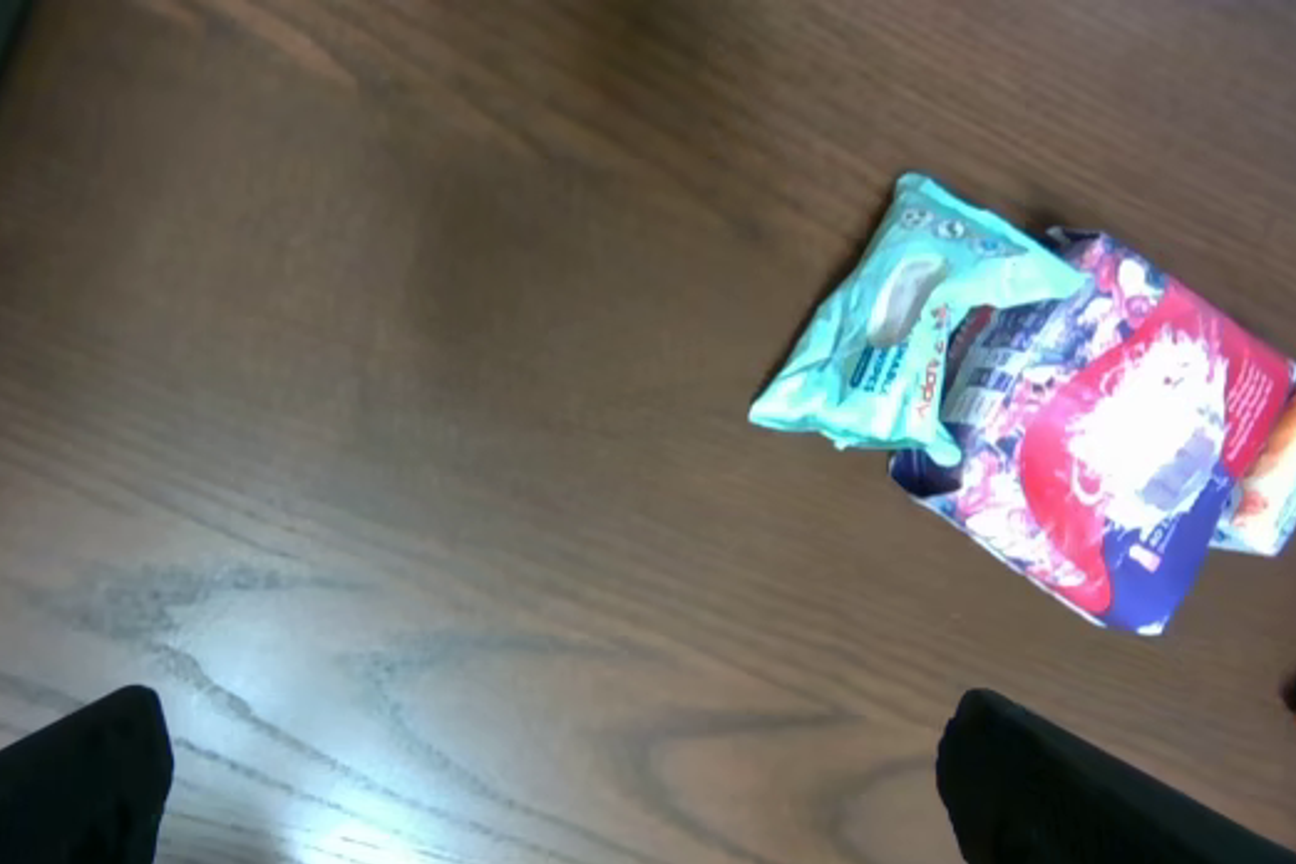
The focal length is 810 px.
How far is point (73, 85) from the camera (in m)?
0.294
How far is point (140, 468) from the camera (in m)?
0.302
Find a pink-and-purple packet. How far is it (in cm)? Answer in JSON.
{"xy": [1113, 386], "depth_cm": 30.7}
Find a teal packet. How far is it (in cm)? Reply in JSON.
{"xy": [949, 261], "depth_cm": 30.7}
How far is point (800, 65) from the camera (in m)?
0.344
